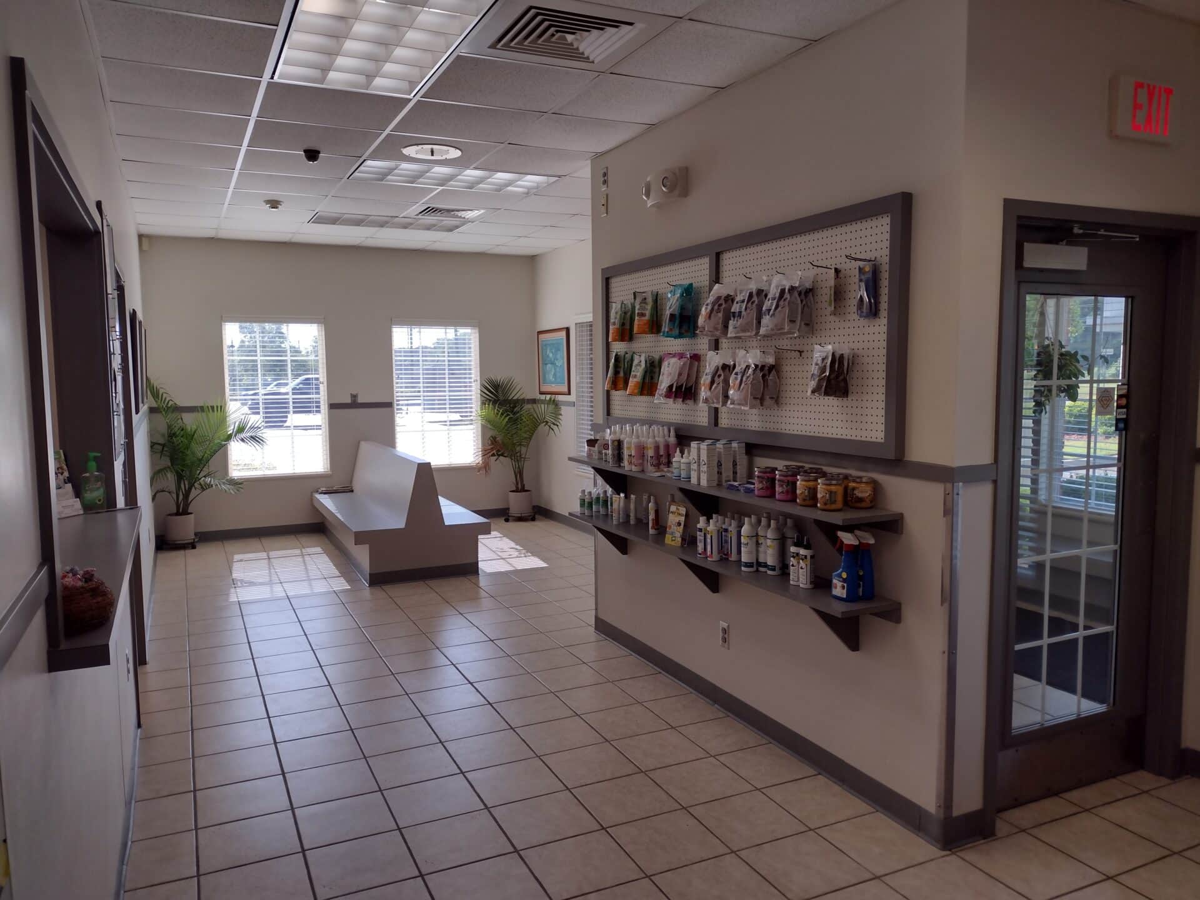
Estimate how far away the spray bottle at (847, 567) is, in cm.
315.7
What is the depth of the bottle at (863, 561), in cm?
314.4
